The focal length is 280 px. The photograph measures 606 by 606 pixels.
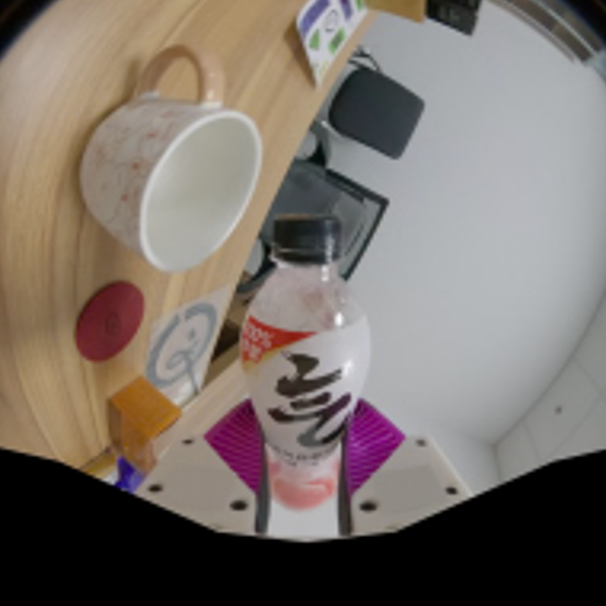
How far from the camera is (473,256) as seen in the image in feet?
4.207

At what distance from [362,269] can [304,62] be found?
1290 millimetres

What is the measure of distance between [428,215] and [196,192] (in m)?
1.389

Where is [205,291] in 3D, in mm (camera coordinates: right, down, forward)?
(-138, -15, 380)

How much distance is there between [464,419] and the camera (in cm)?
158.9

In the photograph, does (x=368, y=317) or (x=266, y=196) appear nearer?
(x=266, y=196)

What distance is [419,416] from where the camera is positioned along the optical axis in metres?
1.667

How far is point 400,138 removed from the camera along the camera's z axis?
102.8 centimetres

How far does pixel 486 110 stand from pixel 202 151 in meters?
1.652

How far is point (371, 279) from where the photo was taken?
1488 mm

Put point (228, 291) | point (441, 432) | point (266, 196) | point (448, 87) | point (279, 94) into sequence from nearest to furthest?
point (279, 94) < point (266, 196) < point (228, 291) < point (448, 87) < point (441, 432)

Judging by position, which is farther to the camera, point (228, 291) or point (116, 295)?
point (228, 291)

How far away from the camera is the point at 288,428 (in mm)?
110

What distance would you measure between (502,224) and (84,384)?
5.549ft

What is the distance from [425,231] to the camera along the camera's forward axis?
132.2 cm

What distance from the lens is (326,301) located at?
0.098 metres

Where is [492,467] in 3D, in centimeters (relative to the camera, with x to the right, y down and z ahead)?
(138.6, 124.2, 139.3)

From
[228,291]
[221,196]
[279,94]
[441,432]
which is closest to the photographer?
[221,196]

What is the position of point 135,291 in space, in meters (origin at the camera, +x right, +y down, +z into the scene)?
(-0.159, -0.009, 0.231)

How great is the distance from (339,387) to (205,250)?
11.4 centimetres

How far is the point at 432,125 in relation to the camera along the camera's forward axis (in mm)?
1123

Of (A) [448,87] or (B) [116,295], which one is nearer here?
(B) [116,295]

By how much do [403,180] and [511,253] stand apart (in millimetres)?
739
